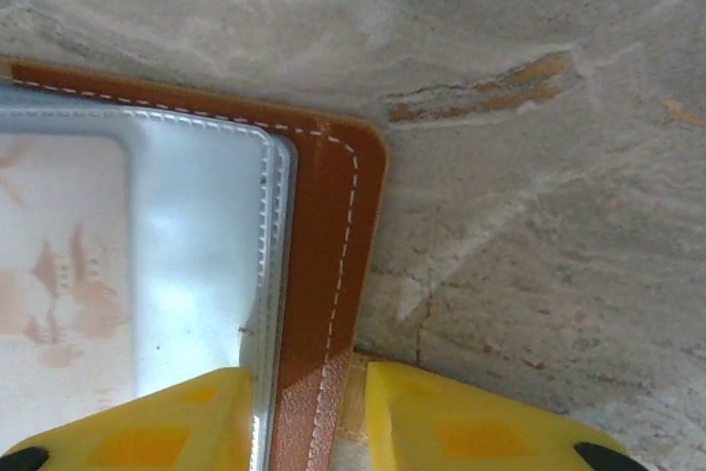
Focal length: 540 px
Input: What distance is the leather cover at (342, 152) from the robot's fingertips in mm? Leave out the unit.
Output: 44
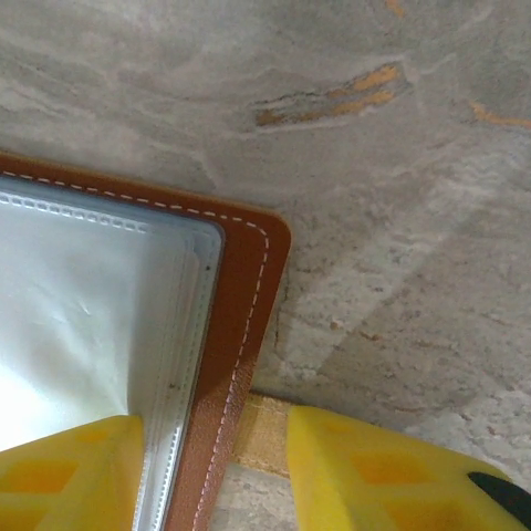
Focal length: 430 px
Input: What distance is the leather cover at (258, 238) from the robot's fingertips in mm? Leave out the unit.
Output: 44
